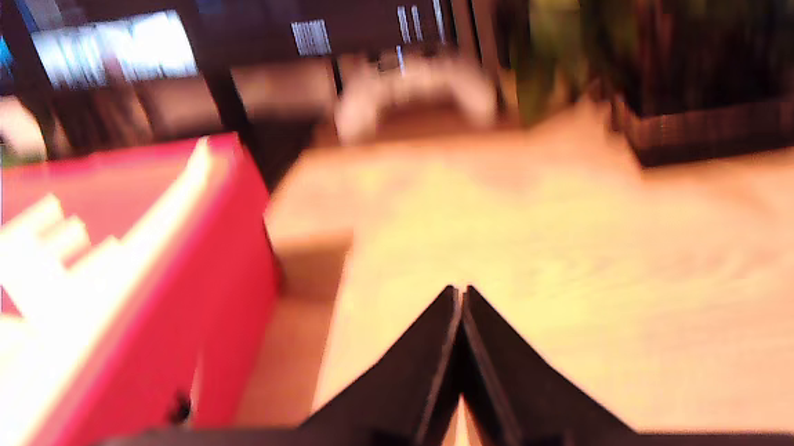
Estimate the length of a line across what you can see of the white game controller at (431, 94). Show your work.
True size ≈ 15.2 cm
Opposite edges: (337, 105), (493, 87)
Size in pixels = √((493 − 337)² + (105 − 87)²) = 157 px
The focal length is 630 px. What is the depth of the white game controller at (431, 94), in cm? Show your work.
Depth = focal length × true size / size in pixels = 630 × 15.2 / 157 = 61.0 cm
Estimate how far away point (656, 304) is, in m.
0.36
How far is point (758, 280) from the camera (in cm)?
36.0
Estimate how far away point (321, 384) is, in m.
0.36
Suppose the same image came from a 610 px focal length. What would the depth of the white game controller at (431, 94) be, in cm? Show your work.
Depth = focal length × true size / size in pixels = 610 × 15.2 / 157 = 59.1 cm
